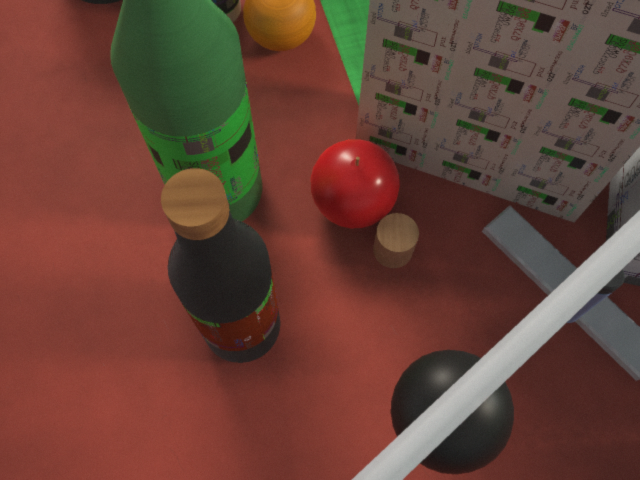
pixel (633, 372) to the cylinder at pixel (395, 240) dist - 0.20 metres
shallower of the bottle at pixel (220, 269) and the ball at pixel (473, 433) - the ball
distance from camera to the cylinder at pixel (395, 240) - 0.53 metres
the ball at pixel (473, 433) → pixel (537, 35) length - 0.23 metres
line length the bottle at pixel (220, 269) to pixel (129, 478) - 0.22 metres
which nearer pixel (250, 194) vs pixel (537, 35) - pixel (537, 35)
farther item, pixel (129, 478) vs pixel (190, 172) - pixel (129, 478)
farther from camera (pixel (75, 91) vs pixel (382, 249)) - pixel (75, 91)
